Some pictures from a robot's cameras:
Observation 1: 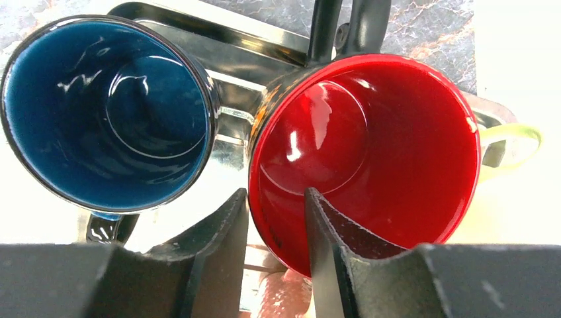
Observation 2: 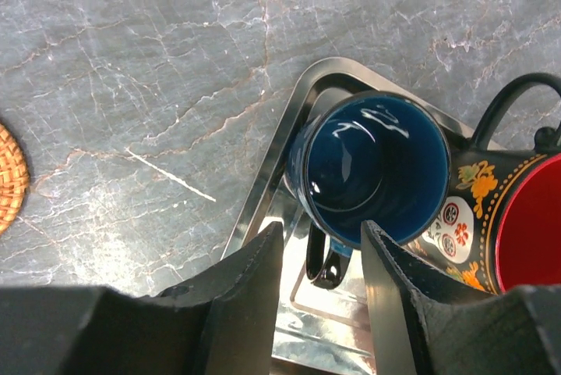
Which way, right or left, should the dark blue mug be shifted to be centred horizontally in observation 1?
right

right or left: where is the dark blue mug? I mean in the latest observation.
right

